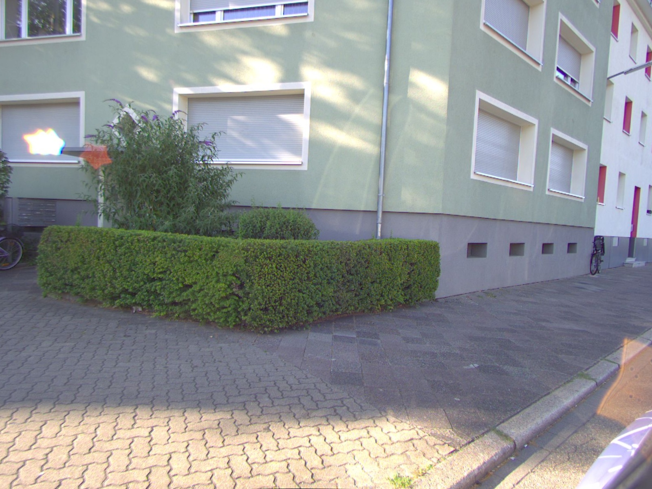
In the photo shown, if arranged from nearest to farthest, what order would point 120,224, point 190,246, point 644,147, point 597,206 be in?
point 190,246
point 120,224
point 597,206
point 644,147

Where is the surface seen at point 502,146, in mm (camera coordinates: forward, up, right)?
(9904, 2253, 4189)

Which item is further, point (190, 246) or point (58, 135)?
point (58, 135)

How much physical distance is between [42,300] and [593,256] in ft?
51.6

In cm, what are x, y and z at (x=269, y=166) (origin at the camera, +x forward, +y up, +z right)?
(843, 158, -120)

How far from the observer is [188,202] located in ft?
20.0

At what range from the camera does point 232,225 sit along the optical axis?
6.27m

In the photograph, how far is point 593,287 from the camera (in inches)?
434

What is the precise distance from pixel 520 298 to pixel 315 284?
5.37m

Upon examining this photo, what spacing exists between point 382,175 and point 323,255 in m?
2.99

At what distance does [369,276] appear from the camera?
242 inches

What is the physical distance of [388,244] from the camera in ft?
21.2

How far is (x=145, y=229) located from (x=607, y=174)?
16822mm

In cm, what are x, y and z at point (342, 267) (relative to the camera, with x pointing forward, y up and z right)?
(564, -30, 22)

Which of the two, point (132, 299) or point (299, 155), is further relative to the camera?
point (299, 155)

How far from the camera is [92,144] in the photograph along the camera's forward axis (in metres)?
6.31

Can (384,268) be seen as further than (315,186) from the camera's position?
No

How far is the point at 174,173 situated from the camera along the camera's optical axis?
585cm

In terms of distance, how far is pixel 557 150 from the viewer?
12352 millimetres

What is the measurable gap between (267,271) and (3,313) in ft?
10.9

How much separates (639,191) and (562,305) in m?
15.7

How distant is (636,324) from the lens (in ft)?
22.8

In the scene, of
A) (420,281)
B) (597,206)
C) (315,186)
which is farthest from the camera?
(597,206)
